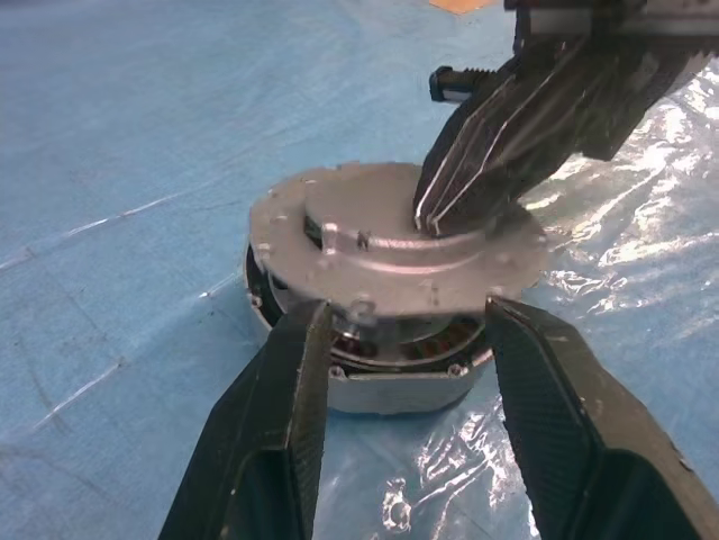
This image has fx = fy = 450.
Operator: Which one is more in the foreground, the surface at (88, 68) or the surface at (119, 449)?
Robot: The surface at (119, 449).
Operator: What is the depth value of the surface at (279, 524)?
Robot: Approx. 67 millimeters.
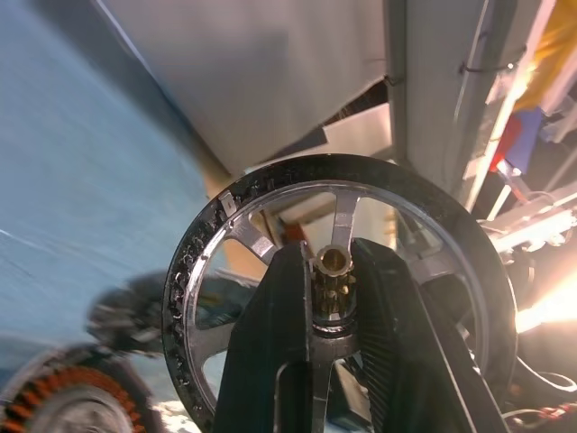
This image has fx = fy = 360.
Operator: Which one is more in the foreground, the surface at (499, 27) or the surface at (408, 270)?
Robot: The surface at (408, 270).
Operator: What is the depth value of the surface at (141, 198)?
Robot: Approx. 445 millimeters.
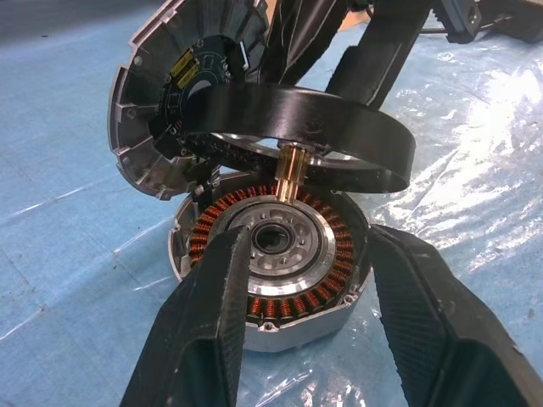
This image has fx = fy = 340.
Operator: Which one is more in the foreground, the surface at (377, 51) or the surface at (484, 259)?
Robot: The surface at (377, 51).
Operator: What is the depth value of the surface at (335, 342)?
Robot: Approx. 149 millimeters.
